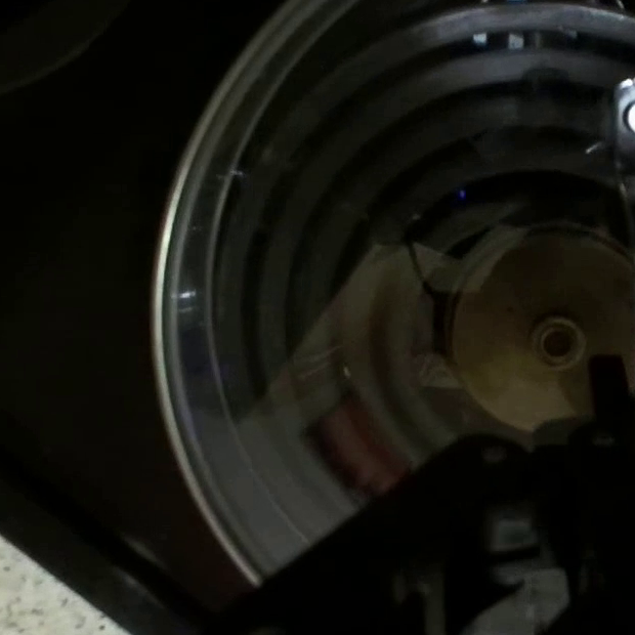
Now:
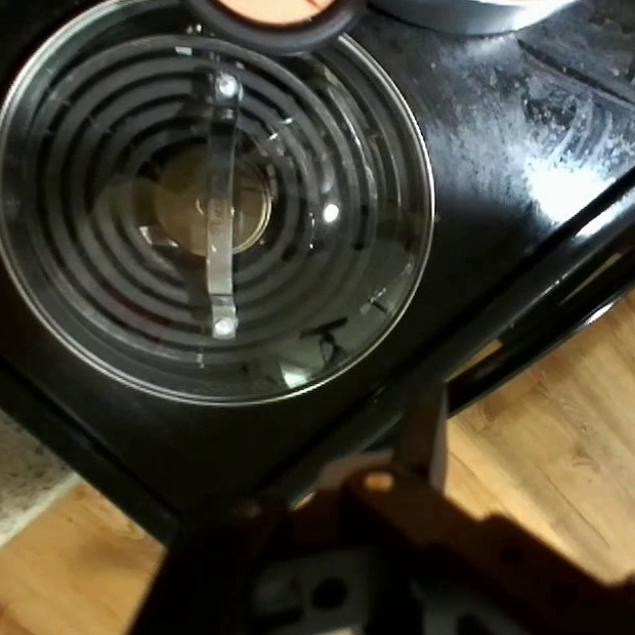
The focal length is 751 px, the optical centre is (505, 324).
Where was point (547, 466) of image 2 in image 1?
out of view
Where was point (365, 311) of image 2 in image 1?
out of view
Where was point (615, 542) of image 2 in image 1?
out of view
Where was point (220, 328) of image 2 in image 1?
hidden
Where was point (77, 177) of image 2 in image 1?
[314, 304]
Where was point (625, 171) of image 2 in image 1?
out of view
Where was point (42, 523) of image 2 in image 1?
hidden
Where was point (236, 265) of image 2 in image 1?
hidden
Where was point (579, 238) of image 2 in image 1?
out of view
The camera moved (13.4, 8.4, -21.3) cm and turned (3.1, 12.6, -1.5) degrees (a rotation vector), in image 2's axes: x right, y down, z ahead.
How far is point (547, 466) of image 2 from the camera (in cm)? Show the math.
Match in image 1: out of view, so can't triangulate
Depth ≈ 155.8 cm
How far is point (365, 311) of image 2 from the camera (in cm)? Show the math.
Match in image 1: out of view, so can't triangulate
Depth ≈ 46.5 cm
